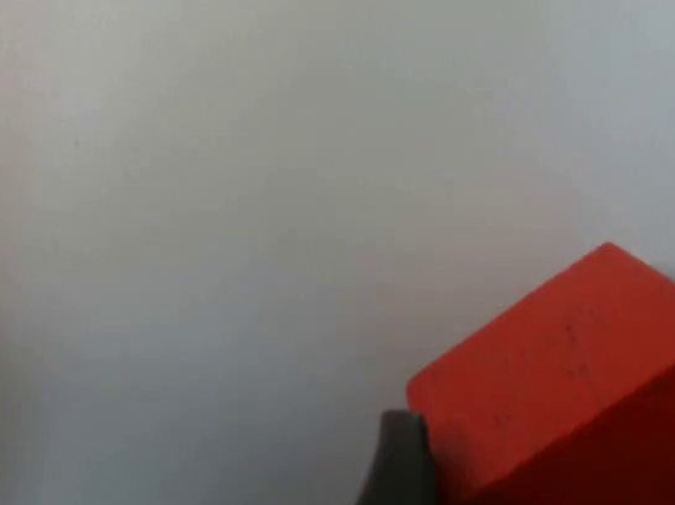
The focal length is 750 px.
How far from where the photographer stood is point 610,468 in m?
0.10

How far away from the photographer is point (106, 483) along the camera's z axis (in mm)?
177

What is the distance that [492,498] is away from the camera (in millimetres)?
100

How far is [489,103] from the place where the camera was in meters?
0.16

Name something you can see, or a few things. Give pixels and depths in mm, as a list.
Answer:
- cube [589,380]: 104 mm

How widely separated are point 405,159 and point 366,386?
0.05m

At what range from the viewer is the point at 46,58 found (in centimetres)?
15.7

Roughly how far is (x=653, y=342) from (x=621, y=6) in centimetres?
8.1

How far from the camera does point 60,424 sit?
0.17 m

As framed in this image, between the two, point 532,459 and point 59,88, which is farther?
point 59,88

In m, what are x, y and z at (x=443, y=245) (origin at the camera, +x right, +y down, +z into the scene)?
(0.023, -0.001, 0.163)

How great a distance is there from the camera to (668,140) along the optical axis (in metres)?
0.16

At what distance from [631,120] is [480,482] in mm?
90

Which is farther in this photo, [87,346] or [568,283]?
[87,346]

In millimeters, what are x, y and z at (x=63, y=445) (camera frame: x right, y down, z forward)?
(-63, 45, 175)

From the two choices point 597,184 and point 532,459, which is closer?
point 532,459

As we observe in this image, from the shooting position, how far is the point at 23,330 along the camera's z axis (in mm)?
170
